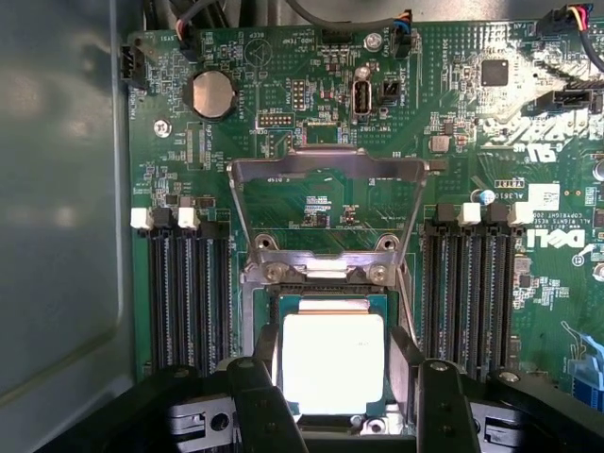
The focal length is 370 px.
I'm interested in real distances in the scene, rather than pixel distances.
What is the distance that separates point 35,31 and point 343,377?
0.518 ft

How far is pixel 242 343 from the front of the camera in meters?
0.171

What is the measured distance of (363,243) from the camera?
0.543 ft

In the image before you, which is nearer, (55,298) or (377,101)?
(55,298)

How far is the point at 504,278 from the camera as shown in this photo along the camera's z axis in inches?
6.29

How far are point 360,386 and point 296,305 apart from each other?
40 mm

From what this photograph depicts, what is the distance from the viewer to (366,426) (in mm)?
166

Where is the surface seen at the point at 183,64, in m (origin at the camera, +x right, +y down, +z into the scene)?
(-0.053, -0.075, 0.165)

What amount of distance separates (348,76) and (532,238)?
10.7 cm

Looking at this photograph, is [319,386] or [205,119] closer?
[319,386]

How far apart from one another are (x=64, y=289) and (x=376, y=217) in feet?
0.412

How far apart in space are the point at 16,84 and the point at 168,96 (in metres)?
0.064

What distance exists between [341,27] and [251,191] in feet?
0.259

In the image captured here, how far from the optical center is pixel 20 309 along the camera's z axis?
0.113 meters

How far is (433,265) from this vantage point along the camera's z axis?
161 mm

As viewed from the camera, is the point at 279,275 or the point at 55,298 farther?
the point at 279,275

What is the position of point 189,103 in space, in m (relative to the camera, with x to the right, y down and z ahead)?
(-0.049, -0.056, 0.162)

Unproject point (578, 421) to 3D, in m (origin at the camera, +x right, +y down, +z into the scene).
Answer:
(0.059, 0.041, 0.079)

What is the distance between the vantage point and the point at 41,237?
12.1 cm

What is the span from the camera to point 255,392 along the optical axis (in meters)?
0.091

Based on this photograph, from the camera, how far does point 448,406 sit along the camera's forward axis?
8.4 centimetres
